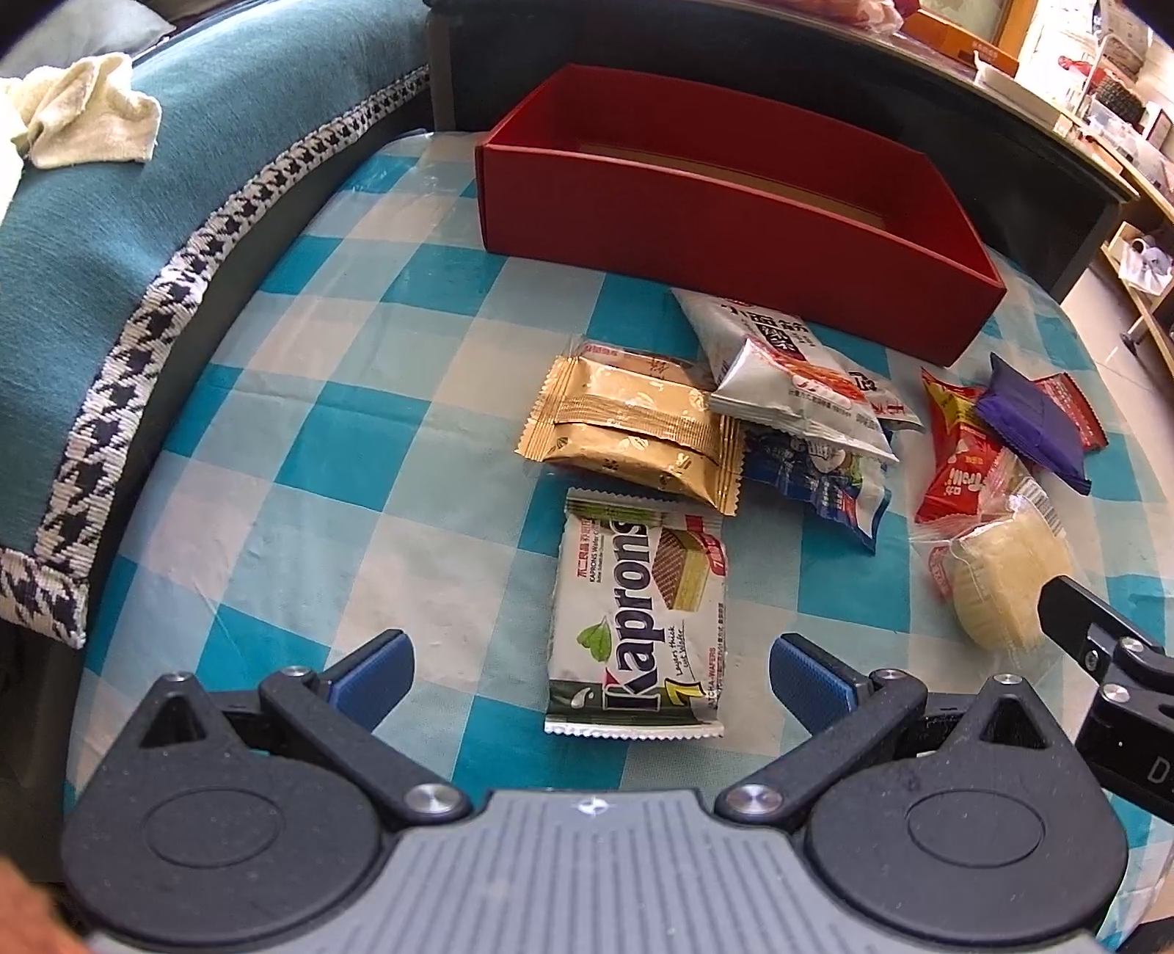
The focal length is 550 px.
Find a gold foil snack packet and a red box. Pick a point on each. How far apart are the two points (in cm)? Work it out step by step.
Gold foil snack packet: pixel (617, 412), depth ≈ 19.1 cm
Red box: pixel (715, 190), depth ≈ 21.8 cm
Offset across the image ≈ 12.3 cm
Depth offset = 21.8 − 19.1 = 2.7 cm
Straight-line distance = √(offset across the image² + depth offset²) = √(12.3² + 2.7²) = 12.6 cm
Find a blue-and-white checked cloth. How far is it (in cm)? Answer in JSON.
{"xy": [340, 485], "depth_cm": 20.6}
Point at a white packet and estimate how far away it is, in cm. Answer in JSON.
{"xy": [776, 376], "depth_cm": 17.0}
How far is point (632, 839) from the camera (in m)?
0.05
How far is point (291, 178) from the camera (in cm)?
24.4
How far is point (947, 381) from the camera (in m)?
0.27
